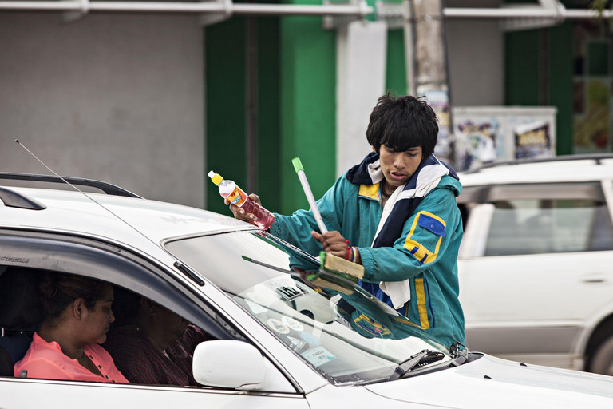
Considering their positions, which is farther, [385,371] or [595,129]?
[595,129]

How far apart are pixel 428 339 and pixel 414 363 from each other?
0.75 m

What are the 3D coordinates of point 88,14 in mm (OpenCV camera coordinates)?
(-3286, -2864, 24781)

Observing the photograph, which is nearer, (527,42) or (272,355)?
(272,355)

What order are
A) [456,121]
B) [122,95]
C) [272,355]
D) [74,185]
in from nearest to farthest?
1. [272,355]
2. [74,185]
3. [456,121]
4. [122,95]

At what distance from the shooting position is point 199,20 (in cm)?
2484

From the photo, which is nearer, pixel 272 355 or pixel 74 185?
pixel 272 355

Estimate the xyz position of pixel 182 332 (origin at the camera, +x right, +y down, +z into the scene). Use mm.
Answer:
(-414, 428, 5477)

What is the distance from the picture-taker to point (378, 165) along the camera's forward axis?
6.88m

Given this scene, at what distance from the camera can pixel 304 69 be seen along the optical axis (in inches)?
875

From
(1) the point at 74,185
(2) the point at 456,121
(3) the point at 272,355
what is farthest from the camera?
(2) the point at 456,121

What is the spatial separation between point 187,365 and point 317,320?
463 millimetres

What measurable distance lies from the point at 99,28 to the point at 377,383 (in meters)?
20.6

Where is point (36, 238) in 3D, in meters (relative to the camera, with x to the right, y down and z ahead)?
(-0.82, 0.10, 4.96)

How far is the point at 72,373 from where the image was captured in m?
5.08

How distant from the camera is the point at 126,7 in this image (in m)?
20.0

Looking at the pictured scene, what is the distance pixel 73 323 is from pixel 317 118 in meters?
17.1

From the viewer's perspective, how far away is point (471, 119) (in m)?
21.7

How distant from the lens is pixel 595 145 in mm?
27719

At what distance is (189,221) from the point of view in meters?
5.59

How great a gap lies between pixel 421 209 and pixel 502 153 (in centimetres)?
1552

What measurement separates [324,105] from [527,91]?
18.8ft

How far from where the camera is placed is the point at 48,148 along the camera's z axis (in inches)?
981
